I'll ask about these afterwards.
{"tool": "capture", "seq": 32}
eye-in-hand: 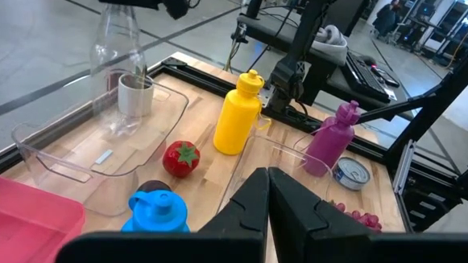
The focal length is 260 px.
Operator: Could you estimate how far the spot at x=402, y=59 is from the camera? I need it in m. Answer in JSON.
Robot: {"result_m": 4.51}
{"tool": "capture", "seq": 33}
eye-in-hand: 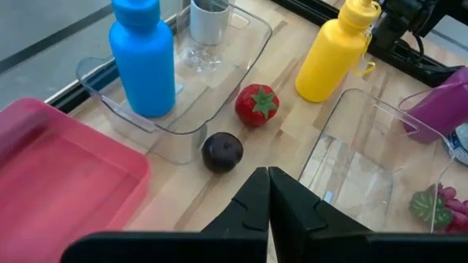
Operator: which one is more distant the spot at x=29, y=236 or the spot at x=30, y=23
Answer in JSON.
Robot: {"result": "spot at x=30, y=23"}
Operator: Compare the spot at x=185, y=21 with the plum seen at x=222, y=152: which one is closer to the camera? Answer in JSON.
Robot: {"result": "plum seen at x=222, y=152"}
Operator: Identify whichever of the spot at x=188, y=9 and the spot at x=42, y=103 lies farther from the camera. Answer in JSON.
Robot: {"result": "spot at x=188, y=9"}
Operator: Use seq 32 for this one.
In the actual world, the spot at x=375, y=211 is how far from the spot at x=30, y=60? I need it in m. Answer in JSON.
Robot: {"result_m": 2.63}
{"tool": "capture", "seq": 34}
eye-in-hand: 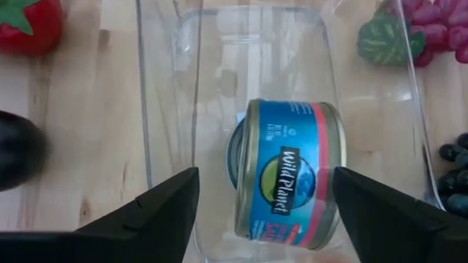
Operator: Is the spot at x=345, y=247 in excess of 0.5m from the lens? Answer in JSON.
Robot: {"result": false}
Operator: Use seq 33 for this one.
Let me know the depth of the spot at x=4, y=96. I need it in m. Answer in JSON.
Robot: {"result_m": 1.34}
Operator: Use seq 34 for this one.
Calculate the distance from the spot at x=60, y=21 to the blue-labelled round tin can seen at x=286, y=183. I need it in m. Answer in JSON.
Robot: {"result_m": 0.21}
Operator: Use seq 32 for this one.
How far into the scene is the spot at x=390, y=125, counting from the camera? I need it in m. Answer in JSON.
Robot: {"result_m": 2.92}
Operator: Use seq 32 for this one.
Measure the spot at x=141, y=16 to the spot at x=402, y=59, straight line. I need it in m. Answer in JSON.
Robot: {"result_m": 4.38}
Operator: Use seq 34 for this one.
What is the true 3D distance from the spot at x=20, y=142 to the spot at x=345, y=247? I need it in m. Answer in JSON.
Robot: {"result_m": 0.26}
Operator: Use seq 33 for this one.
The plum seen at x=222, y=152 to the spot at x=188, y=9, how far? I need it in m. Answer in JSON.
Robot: {"result_m": 0.30}
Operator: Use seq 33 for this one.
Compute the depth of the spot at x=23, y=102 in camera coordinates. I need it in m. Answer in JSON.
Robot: {"result_m": 0.32}
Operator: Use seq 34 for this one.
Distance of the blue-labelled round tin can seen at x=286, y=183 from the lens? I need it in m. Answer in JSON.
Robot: {"result_m": 0.11}
